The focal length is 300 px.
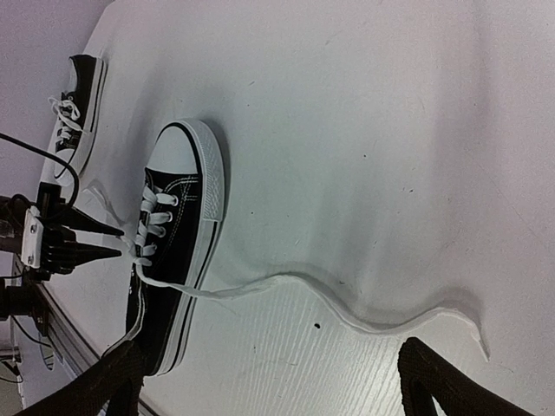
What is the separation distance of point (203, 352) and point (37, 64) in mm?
769

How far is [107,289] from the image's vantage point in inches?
13.54

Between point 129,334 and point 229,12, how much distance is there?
37.1 cm

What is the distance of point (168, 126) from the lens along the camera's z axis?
0.850ft

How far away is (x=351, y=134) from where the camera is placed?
0.21 meters

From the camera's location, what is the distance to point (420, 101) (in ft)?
0.61

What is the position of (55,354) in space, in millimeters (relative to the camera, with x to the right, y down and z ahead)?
(-392, 265, 402)

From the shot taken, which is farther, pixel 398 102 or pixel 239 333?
pixel 239 333

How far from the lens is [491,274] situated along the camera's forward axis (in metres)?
0.15

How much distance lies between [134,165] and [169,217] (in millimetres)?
142

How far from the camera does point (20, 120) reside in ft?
1.72

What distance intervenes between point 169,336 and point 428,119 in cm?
27.4

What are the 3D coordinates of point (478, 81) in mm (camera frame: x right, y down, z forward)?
(147, -91, 164)

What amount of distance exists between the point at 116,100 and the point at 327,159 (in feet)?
1.23

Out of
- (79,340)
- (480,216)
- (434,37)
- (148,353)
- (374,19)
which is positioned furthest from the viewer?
(79,340)

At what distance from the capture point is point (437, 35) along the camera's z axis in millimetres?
183

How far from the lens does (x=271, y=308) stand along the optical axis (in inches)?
8.71

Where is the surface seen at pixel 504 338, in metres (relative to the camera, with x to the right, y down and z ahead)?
(0.145, 0.081, 0.134)

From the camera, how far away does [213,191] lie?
0.803 ft

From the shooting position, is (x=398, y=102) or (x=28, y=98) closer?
(x=398, y=102)

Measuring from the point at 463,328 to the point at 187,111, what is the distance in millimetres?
322

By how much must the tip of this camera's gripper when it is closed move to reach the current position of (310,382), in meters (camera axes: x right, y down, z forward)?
(0.027, 0.078, 0.101)

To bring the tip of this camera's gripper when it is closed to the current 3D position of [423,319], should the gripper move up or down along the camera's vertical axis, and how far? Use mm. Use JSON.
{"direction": "down", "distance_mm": 19}

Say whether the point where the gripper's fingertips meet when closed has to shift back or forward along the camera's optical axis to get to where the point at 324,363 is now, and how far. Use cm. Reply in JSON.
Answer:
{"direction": "forward", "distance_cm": 9.9}

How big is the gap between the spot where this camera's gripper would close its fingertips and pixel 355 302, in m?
0.11

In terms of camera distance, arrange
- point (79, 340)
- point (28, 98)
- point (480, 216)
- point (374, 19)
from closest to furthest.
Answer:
point (480, 216)
point (374, 19)
point (79, 340)
point (28, 98)

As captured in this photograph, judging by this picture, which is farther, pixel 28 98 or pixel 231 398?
pixel 28 98
